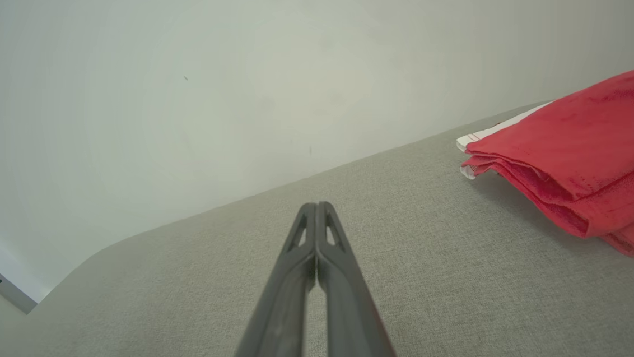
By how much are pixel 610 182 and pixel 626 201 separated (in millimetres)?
16

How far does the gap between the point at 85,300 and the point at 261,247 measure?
29.9 cm

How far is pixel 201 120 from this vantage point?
65.7 cm

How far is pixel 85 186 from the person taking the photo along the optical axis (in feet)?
2.54

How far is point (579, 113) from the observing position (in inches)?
9.09

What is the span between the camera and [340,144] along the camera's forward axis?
645 millimetres

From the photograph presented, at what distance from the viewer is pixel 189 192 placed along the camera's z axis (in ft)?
2.44

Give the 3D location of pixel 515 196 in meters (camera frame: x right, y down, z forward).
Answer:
(0.198, 0.018, 0.265)

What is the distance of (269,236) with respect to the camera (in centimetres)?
35.8

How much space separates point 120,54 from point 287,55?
36.1cm

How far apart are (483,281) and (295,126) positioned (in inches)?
20.14

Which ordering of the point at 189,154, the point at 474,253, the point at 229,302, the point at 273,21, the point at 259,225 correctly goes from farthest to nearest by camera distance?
the point at 189,154, the point at 273,21, the point at 259,225, the point at 229,302, the point at 474,253

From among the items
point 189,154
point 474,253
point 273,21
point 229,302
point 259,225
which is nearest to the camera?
point 474,253

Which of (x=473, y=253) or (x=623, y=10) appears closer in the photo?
(x=473, y=253)

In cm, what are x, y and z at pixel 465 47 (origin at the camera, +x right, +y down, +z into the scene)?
(28.6, -25.1, 53.8)

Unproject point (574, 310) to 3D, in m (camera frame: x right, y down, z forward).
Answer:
(0.168, 0.085, 0.160)

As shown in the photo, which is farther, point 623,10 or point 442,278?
point 623,10

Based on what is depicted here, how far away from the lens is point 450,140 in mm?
428

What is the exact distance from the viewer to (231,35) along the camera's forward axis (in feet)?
1.89

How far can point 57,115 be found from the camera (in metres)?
0.69

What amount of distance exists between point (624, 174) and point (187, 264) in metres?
0.46

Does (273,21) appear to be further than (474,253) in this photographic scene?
Yes

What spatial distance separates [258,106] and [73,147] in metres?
0.52
